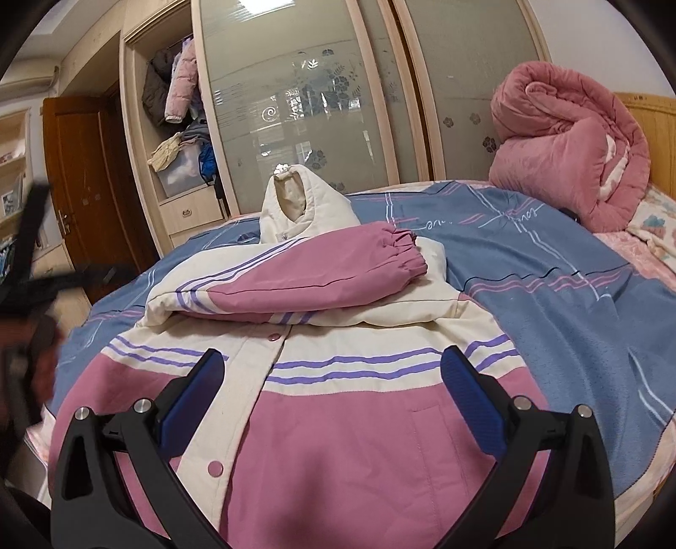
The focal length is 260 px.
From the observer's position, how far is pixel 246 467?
0.146 metres

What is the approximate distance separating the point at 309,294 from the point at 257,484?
18.7 cm

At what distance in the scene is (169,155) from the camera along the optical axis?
3.585ft

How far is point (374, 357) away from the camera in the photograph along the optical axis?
0.734 feet

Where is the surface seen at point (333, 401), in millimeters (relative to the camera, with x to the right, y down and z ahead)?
(-1, 101, 189)

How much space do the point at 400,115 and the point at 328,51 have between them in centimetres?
45.0

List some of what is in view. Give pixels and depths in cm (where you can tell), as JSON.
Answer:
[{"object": "bed", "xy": [549, 270], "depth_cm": 28.9}, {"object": "wooden headboard", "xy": [651, 123]}, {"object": "pink-and-cream padded hooded jacket", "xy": [338, 422], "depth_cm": 17.0}, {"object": "rolled pink quilt", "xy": [566, 148]}]

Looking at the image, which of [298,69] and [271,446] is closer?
[271,446]

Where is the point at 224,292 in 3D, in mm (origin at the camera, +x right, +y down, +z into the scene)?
(-127, 21, 282)

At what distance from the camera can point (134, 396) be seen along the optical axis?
20.1 cm

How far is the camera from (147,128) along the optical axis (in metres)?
1.097

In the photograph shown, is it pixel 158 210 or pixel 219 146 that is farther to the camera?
pixel 158 210

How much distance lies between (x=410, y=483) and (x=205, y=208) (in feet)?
4.749

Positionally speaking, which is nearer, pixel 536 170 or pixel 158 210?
pixel 536 170

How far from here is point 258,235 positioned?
26.44 inches

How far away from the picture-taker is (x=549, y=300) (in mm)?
241

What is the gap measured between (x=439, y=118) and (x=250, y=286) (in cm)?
112.3

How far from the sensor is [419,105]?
948 mm
